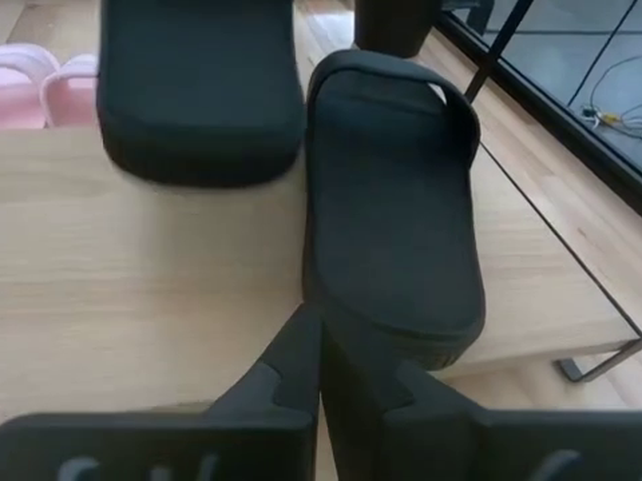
Please report the distance between the lens and the spot at (x=288, y=278).
21.9cm
quick check: the spot at (x=109, y=313) or the spot at (x=619, y=43) closer to cam?
The spot at (x=109, y=313)
What's the distance to the spot at (x=127, y=378) from the camera position?
17.1cm
Please give distance of the spot at (x=288, y=278) from the spot at (x=127, y=378).
8.7cm
How far away from the viewer does the spot at (x=134, y=429) sit?
3.4cm
